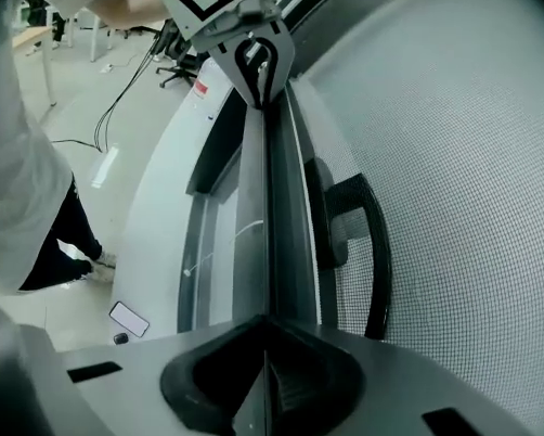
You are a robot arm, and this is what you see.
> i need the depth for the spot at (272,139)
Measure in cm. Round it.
The camera is 18 cm from the spot at (272,139).
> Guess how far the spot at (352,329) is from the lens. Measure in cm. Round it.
That's 13 cm.
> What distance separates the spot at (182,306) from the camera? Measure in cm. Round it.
Around 63 cm.
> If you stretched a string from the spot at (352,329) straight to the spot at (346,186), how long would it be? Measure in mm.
About 140 mm.
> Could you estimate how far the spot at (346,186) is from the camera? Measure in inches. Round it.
It's about 6 in away.
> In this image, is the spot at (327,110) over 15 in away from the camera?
No.
